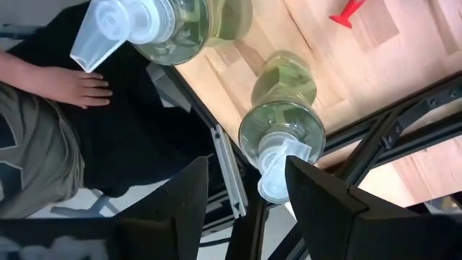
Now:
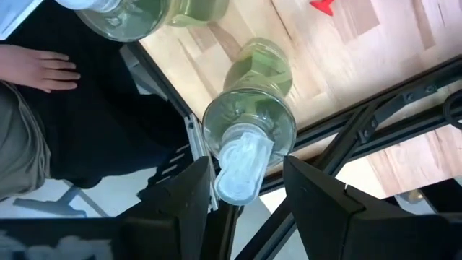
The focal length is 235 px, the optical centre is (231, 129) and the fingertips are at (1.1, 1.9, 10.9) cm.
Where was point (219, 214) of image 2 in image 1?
[247, 220]
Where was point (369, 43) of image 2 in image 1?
[389, 51]
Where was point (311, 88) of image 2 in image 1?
[332, 96]
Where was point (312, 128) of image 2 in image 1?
[335, 136]
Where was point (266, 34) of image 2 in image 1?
[287, 47]
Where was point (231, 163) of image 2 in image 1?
[271, 167]
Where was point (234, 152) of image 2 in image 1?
[273, 156]
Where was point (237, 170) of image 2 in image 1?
[277, 172]
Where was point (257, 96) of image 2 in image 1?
[286, 106]
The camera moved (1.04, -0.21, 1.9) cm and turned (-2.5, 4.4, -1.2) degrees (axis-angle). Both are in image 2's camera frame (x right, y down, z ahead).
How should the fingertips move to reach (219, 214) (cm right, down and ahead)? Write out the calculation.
Match in image 1: (247, 220)
Lens distortion: small
Corrected for the turn = (247, 220) rotated by (2.5, -4.4, 1.2) degrees = (227, 208)
Shift in x = 227 - 219 = 8 px, too small to triangulate
Depth ≈ 29.4 cm
Right of the camera = (x - centre x) × depth / focal length = (219 - 231) × 29.4 / 235 = -1.5 cm
Down from the camera = (y - centre y) × depth / focal length = (214 - 129) × 29.4 / 235 = 10.6 cm
Offset = (right, down, depth) - fingertips = (-1.5, 10.6, 29.4) - (1.1, 1.9, 10.9) = (-2.6, 8.7, 18.5) cm
Would the fingertips close on that exact spot? no
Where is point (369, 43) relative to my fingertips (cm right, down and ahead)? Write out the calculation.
Match in image 1: (389, 51)
Lens distortion: small
Corrected for the turn = (389, 51) rotated by (2.5, -4.4, 1.2) degrees = (368, 46)
Shift in y = 46 - 43 = 3 px, too small to triangulate
Depth ≈ 28.7 cm
Right of the camera ≈ 17.1 cm
Down from the camera ≈ -10.6 cm
Offset = (right, down, depth) - fingertips = (17.1, -10.6, 28.7) - (1.1, 1.9, 10.9) = (16.0, -12.5, 17.8) cm
Would the fingertips close on that exact spot? no
